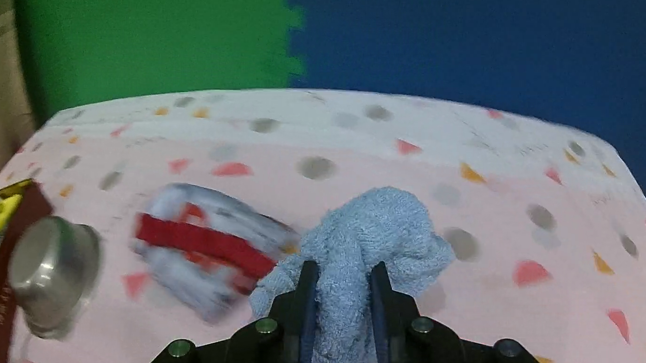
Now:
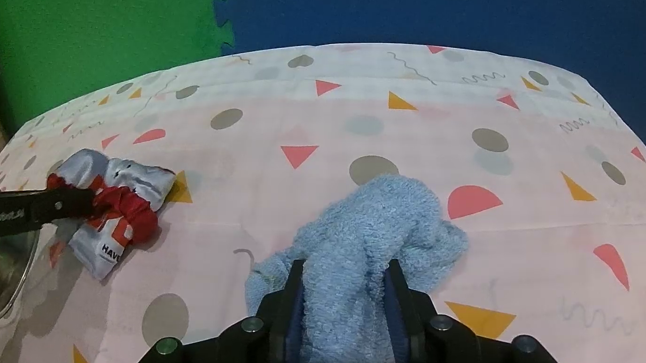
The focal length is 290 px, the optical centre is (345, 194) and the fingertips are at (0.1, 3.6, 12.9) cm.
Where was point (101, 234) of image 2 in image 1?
[213, 280]
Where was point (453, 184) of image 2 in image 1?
[515, 257]
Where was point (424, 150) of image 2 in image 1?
[493, 224]
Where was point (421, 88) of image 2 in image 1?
[486, 158]
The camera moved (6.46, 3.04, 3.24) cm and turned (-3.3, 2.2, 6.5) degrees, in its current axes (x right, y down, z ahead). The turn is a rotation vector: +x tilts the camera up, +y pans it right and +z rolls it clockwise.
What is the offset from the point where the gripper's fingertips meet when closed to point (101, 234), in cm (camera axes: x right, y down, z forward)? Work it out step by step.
Match in image 1: (213, 280)
Lens distortion: too large to triangulate
Estimated depth ≈ 13.2 cm
Right of the camera ≈ -15.2 cm
Down from the camera ≈ 2.5 cm
Offset = (right, down, depth) - fingertips = (-15.2, 2.5, 13.2) - (0.1, 3.6, 12.9) = (-15.3, -1.1, 0.3) cm
Between the fingers? no
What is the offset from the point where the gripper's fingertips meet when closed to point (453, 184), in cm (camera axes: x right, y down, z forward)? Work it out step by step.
Match in image 1: (515, 257)
Lens distortion: too large to triangulate
Estimated depth ≈ 17.6 cm
Right of the camera ≈ 6.9 cm
Down from the camera ≈ -0.6 cm
Offset = (right, down, depth) - fingertips = (6.9, -0.6, 17.6) - (0.1, 3.6, 12.9) = (6.8, -4.2, 4.7) cm
Between the fingers? no
